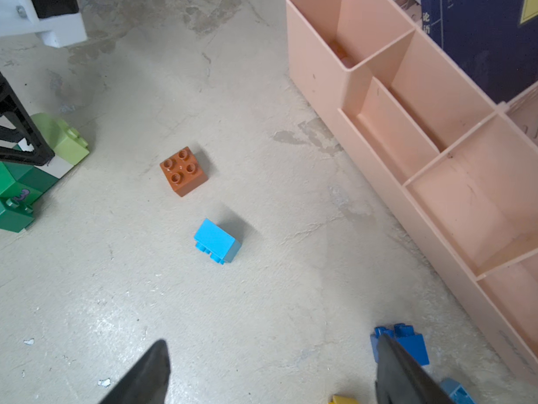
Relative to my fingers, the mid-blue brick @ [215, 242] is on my left.
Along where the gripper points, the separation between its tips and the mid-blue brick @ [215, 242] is 14.0 centimeters.
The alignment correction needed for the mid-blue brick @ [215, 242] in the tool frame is 5.0 centimeters to the left and 5.4 centimeters down.
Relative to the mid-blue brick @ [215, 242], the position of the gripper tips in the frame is lower.
